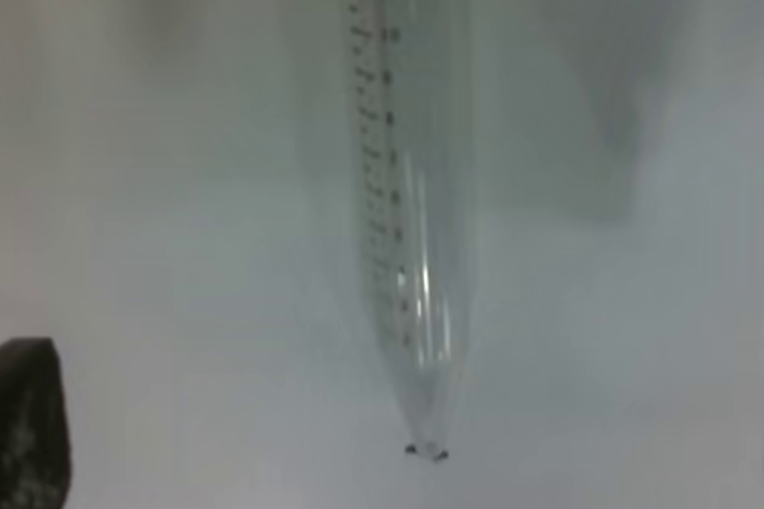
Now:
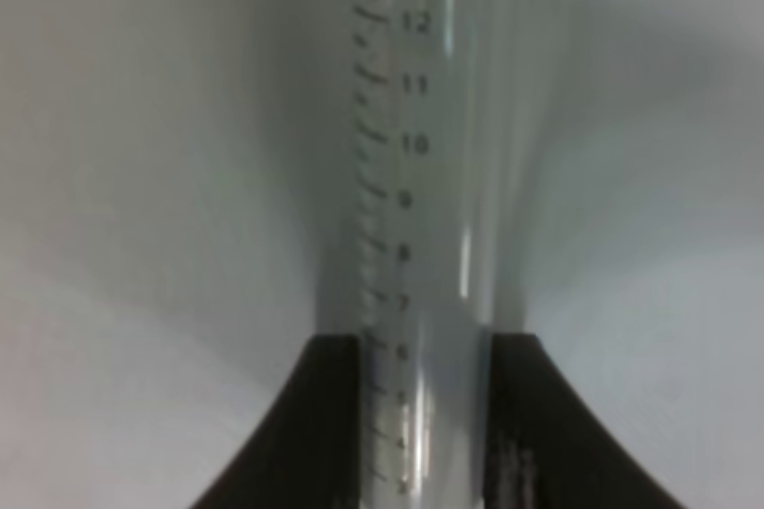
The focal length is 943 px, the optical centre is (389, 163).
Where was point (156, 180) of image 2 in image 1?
[248, 88]
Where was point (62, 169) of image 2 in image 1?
[181, 80]
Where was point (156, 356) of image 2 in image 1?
[244, 226]
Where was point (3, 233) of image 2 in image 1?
[136, 129]
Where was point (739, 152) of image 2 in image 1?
[678, 65]
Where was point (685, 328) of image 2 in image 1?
[643, 204]
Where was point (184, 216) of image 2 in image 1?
[268, 116]
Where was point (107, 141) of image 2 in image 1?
[214, 58]
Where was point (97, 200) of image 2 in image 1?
[205, 104]
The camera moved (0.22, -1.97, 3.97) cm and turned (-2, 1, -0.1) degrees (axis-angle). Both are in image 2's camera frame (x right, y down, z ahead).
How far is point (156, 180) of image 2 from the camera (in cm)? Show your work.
Match in image 1: (248, 88)
Lens distortion: small
Without the rotation = (248, 88) rotated by (2, -1, 0.1) degrees = (231, 54)
Parallax in y = 54 - 180 = -126 px
Pixels from centre = 54 - 163 = -109 px
Depth = (focal length × move down - pixels from centre × move ahead) / parallax = (943 × (-1.97) - (-109) × 3.97) / (-126) = (-1857.71 - (-432.73)) / (-126) = -1424.98 / (-126) = 11.3 cm
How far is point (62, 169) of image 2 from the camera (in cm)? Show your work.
Match in image 1: (181, 80)
Lens distortion: small
Without the rotation = (181, 80) rotated by (2, -1, 0.1) degrees = (163, 46)
Parallax in y = 46 - 169 = -123 px
Pixels from centre = 46 - 163 = -117 px
Depth = (focal length × move down - pixels from centre × move ahead) / parallax = (943 × (-1.97) - (-117) × 3.97) / (-123) = (-1857.71 - (-464.49)) / (-123) = -1393.22 / (-123) = 11.3 cm
